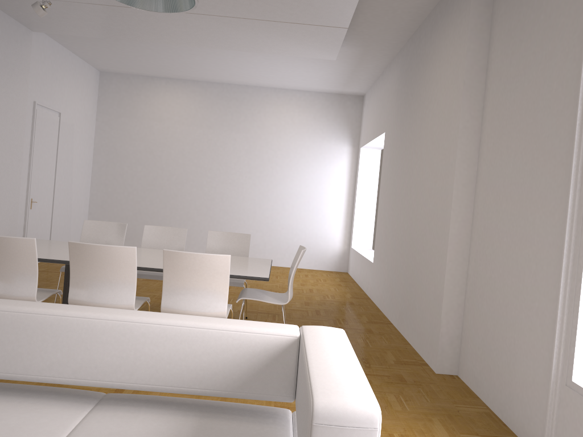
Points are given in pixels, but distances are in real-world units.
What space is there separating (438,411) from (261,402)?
1213 mm

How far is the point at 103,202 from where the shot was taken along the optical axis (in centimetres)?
990

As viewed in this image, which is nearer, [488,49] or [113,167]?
[488,49]

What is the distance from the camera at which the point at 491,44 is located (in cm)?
415

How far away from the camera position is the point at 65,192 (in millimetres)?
8790

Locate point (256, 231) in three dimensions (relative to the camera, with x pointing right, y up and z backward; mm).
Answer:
(-691, -473, -9965)

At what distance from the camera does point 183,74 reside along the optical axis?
944 cm

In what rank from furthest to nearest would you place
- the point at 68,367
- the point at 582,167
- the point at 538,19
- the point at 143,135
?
the point at 143,135 → the point at 538,19 → the point at 582,167 → the point at 68,367

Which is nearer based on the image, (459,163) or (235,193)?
(459,163)

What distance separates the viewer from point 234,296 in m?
6.71

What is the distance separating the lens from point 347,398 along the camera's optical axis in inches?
51.4

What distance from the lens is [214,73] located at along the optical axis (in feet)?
30.1

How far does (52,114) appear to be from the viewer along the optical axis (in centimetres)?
805

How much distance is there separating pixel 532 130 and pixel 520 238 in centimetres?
72

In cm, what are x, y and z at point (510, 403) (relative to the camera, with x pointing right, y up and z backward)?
(143, -127, -329)

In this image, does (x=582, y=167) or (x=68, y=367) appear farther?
(x=582, y=167)

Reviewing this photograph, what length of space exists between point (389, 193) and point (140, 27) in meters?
3.83

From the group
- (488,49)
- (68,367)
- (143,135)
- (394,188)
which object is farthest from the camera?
(143,135)

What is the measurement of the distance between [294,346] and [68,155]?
8024 mm

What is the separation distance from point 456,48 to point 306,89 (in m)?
5.56

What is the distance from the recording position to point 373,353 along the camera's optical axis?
4677 millimetres

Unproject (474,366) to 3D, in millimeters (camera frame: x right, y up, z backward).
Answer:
(1417, -1230, -3909)

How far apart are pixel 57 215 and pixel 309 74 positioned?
4897mm
